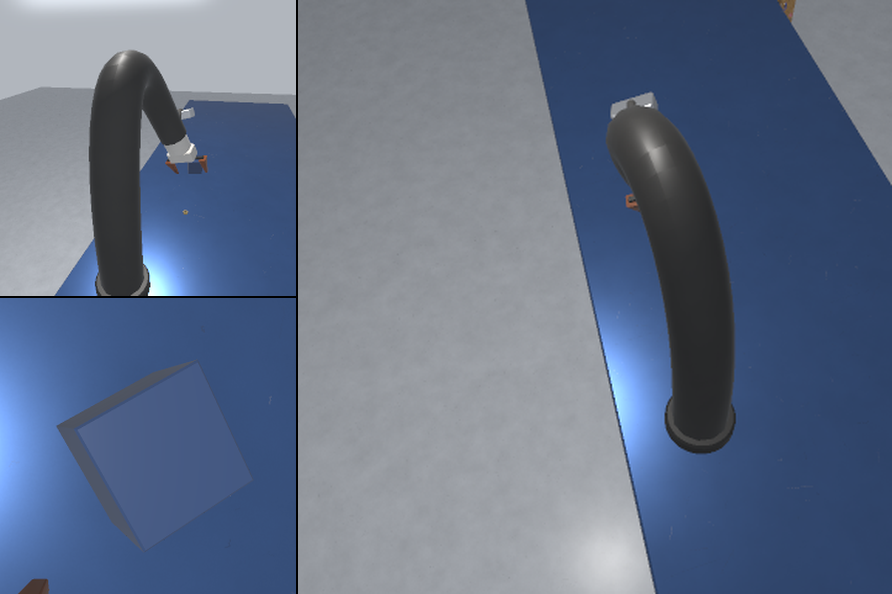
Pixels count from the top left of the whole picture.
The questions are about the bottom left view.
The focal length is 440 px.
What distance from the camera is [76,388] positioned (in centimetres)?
14.8

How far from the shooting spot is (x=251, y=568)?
0.572ft

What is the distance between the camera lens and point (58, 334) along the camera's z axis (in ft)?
0.476

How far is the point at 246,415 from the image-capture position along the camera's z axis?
0.169 meters

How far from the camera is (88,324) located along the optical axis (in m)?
0.148

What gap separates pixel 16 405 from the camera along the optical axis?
142 millimetres

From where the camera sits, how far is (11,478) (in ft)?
0.469

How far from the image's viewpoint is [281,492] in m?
0.176
